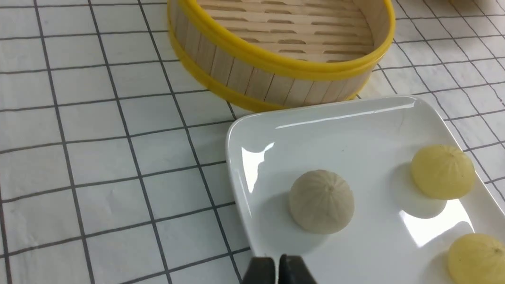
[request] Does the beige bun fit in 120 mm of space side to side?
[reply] Yes.
